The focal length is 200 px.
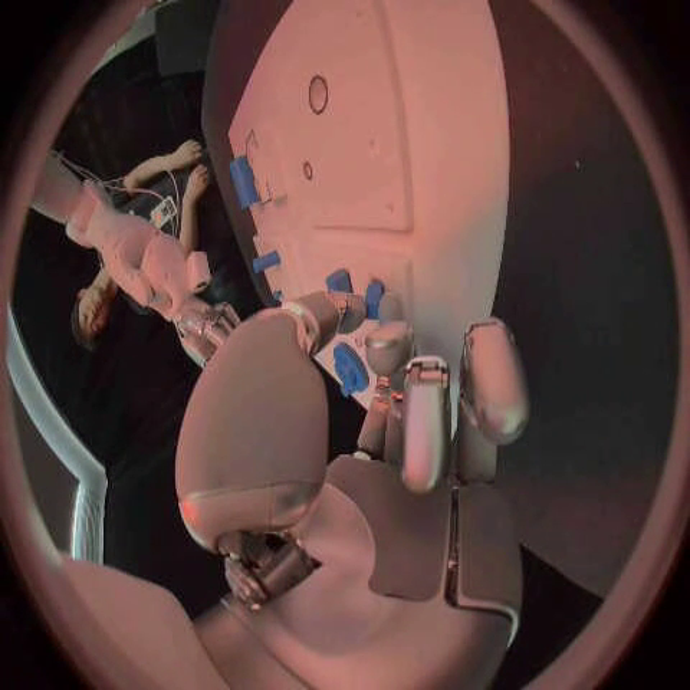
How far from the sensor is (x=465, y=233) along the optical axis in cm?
8.6

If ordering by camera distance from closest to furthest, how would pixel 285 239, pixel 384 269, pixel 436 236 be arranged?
pixel 436 236 → pixel 384 269 → pixel 285 239

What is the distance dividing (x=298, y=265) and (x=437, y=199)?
0.622ft

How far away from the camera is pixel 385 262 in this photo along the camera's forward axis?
5.26 inches

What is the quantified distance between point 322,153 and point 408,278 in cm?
9.7

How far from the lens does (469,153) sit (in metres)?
0.065

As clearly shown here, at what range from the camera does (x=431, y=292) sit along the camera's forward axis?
0.117 metres

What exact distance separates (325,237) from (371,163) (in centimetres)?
8.2

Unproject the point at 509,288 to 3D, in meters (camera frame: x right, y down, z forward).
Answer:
(0.082, -0.024, 0.080)

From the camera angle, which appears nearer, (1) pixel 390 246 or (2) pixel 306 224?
(1) pixel 390 246

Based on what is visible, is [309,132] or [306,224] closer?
[309,132]

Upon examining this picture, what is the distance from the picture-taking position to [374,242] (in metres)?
0.133

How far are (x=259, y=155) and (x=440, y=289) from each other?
215mm

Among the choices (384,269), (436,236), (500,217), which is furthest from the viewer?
(384,269)

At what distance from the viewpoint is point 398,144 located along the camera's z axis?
82 mm

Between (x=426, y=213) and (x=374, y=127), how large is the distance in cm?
5.0

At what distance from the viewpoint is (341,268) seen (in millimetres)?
173

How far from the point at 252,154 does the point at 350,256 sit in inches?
6.88

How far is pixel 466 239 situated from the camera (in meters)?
0.087

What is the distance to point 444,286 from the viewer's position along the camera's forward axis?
0.109 meters

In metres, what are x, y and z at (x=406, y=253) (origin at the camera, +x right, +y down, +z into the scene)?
(0.036, -0.047, 0.118)

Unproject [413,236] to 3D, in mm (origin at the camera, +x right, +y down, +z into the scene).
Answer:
(38, -53, 109)

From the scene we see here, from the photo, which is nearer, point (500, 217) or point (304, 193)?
point (500, 217)
